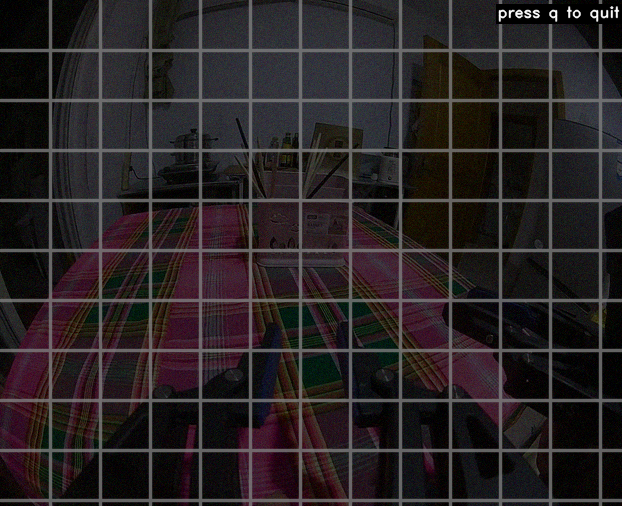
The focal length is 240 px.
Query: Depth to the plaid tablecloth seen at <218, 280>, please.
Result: Around 327 mm.
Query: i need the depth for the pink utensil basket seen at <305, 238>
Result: Around 369 mm.
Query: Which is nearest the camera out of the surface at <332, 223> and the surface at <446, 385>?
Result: The surface at <446, 385>.
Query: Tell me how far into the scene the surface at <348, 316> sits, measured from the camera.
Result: Around 287 mm.
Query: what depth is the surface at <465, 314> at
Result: Around 118 mm.
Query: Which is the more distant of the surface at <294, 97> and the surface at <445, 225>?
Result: The surface at <445, 225>.
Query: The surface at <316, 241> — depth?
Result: Around 375 mm.
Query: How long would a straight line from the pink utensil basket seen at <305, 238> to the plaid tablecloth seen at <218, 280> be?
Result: Around 147 mm.
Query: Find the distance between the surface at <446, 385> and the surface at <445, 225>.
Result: Around 1906 mm.
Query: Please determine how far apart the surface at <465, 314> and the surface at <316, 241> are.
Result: Around 277 mm.
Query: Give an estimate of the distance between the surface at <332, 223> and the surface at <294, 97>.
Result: Around 1539 mm.
